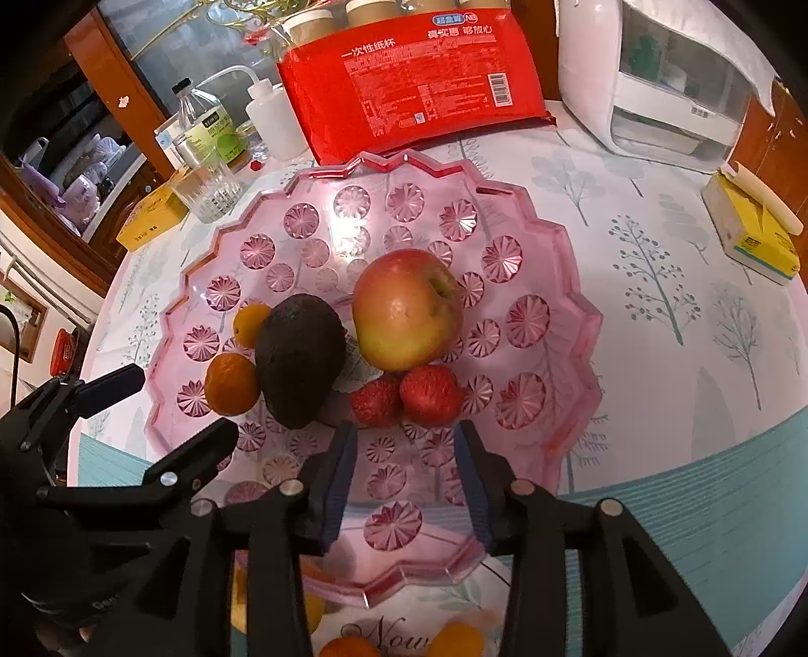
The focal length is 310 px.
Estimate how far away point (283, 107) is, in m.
0.289
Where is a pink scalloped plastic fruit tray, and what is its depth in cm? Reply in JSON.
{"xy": [520, 354], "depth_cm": 14.9}
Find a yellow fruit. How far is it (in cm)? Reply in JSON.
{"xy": [248, 320], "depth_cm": 18.7}
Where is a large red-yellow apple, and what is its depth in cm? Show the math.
Location: (408, 309)
Edge pixels: (395, 251), (418, 365)
Apparent span = √((418 − 395)² + (365 − 251)²) = 116 px
Actual span ≈ 6.0 cm
Distance = focal length × actual span / apparent span = 310 × 6.0 / 116 = 16.0 cm
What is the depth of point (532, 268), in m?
0.153
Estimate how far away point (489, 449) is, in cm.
13.3
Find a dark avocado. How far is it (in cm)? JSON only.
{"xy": [301, 338], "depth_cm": 16.5}
